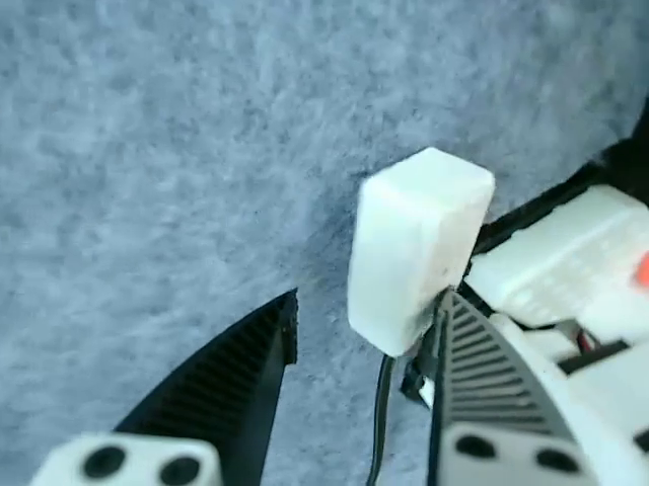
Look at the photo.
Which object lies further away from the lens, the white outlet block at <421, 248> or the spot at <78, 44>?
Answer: white outlet block at <421, 248>
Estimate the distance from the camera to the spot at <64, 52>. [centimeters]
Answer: 9.3
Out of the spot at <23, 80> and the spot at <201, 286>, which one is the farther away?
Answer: spot at <201, 286>
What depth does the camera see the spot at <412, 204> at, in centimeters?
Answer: 12.2
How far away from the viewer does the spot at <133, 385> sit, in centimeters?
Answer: 14.5
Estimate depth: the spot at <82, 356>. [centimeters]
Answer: 13.3
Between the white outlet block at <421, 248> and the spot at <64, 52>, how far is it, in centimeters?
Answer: 9.4
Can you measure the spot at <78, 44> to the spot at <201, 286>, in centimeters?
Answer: 6.8
